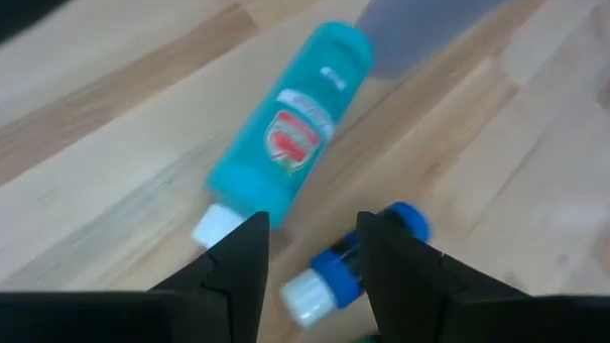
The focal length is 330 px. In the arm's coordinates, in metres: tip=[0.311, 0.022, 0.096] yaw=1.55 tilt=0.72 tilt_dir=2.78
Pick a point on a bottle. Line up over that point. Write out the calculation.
Bottle: pixel (259, 175)
Spot straight below the gripper: (260, 246)
Offset right in the picture: about -0.011 m
Offset up in the picture: about 0.032 m
Picture right, in the arm's axes = (cos(yaw), sin(yaw)) = (cos(1.55), sin(1.55)) = (0.021, 1.000)
Picture up, in the arm's axes = (-sin(yaw), cos(yaw)) = (-1.000, 0.021)
Move = offset right * picture right + offset up * picture up = -0.011 * (0.021, 1.000) + 0.032 * (-1.000, 0.021) = (-0.032, -0.010) m
Target = tip + move = (0.311, 0.022) + (-0.032, -0.010) = (0.279, 0.012) m
Length of the move = sqrt((-0.032)^2 + (-0.010)^2) = 0.034 m
Lined up already (within 0.02 m)? 0.034 >= 0.02, so no
